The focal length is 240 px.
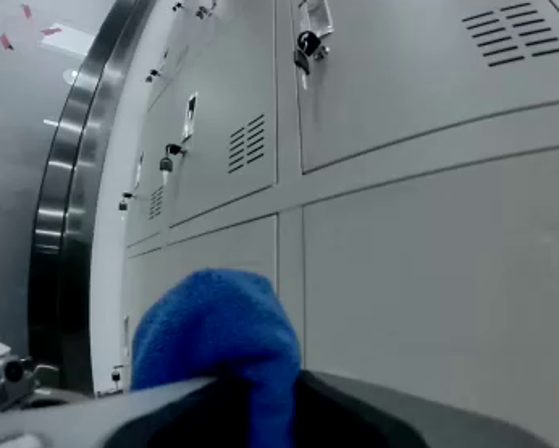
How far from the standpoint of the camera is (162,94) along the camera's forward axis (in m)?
0.64

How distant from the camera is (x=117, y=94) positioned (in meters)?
0.69

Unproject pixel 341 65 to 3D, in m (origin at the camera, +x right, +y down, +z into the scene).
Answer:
(0.063, -0.161, 0.225)

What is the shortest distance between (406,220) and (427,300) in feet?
0.18

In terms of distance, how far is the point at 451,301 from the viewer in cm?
13.1

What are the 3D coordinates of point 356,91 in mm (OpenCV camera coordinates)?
(70, -122, 208)

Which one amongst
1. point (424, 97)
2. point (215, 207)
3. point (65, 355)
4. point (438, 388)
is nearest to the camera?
point (438, 388)

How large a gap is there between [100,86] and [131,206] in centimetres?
47.0

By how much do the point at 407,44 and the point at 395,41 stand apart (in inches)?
0.58

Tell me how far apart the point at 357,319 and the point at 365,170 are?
116mm

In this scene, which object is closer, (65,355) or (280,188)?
(280,188)

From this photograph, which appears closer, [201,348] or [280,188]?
[201,348]

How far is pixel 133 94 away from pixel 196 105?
1.645 feet

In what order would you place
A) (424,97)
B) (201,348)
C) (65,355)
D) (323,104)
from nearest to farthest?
(201,348) < (424,97) < (323,104) < (65,355)

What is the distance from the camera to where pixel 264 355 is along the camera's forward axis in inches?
3.34

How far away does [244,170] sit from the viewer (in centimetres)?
29.4

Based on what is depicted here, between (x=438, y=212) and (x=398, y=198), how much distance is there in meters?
0.03

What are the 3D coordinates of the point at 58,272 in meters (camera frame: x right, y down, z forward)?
(-0.593, 0.117, 0.509)

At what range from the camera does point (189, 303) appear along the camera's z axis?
0.282 ft

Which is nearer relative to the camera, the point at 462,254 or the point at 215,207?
the point at 462,254

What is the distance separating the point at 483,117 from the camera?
0.443 feet

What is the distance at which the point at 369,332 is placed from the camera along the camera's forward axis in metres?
0.16

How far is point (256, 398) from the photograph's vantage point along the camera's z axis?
0.273 feet
